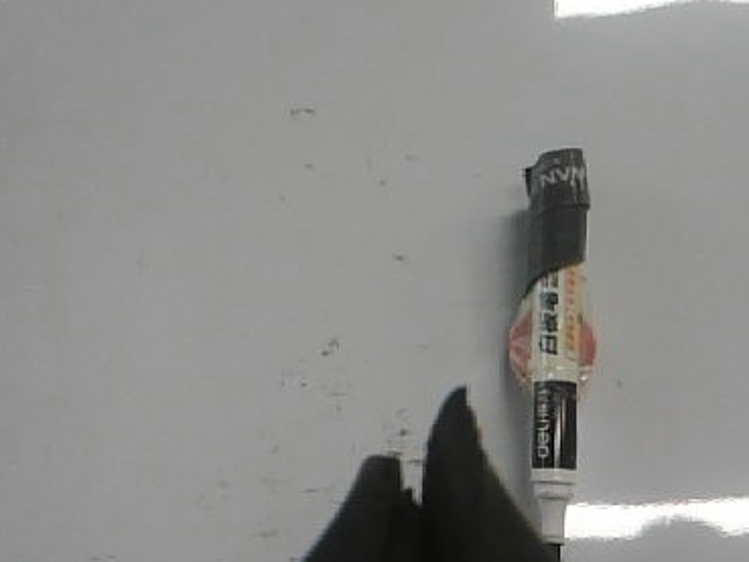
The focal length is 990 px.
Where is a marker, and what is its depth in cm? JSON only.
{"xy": [553, 337], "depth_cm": 32.6}
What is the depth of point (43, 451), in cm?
35.1
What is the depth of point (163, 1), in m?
0.394
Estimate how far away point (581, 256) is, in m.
0.334
